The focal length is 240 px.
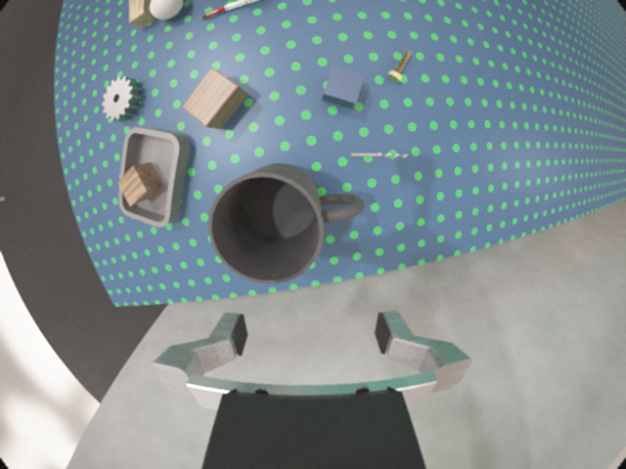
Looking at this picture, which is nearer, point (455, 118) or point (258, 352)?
point (455, 118)

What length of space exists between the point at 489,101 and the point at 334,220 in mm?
253

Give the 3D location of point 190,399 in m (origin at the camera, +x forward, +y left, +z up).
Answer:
(0.240, 0.166, -0.223)

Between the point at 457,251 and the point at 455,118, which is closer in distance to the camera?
the point at 455,118

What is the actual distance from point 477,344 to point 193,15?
1.759 feet

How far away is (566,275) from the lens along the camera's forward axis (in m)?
0.265

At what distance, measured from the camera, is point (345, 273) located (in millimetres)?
281

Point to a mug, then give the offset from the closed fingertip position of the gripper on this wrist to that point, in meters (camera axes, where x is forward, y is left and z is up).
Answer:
[274,223], offset (0.137, 0.041, 0.059)

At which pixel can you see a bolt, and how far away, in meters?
(398, 69), 0.190 meters

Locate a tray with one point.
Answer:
(160,163)

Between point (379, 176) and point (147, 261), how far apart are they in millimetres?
318

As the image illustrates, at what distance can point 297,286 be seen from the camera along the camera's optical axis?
287mm

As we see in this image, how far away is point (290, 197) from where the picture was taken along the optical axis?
0.801 feet

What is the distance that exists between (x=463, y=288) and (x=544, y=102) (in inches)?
13.29

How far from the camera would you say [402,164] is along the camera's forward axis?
0.773 ft

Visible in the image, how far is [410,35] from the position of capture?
0.181 metres

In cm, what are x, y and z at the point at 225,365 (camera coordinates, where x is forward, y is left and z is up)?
(29.8, 12.9, -19.3)

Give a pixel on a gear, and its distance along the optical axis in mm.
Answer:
(126, 101), 181 mm

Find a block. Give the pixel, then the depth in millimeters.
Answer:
(214, 100), 176 millimeters

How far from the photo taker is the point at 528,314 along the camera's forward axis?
241 mm

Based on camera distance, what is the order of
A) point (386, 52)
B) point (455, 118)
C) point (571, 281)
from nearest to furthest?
1. point (386, 52)
2. point (455, 118)
3. point (571, 281)

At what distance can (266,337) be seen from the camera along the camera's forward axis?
0.348 metres
